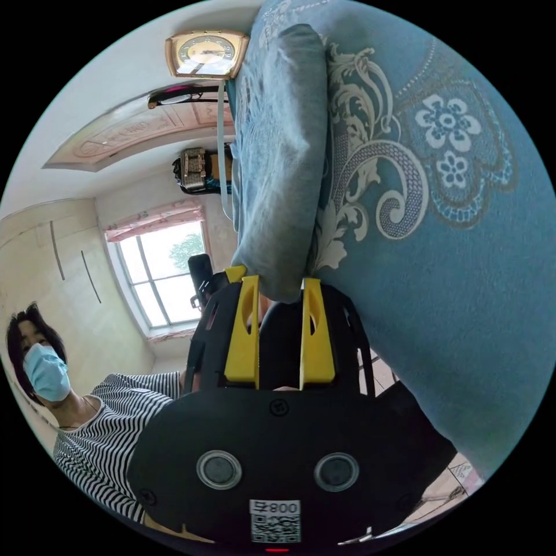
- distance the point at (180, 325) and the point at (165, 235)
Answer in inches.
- 78.6 inches.
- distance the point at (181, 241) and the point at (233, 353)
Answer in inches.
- 125.1 inches.
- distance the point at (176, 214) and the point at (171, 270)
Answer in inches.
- 44.7 inches.
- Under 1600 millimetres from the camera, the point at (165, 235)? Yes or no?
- No.
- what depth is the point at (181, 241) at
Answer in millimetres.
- 2579 millimetres.
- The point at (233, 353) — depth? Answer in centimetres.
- 6.7 centimetres.
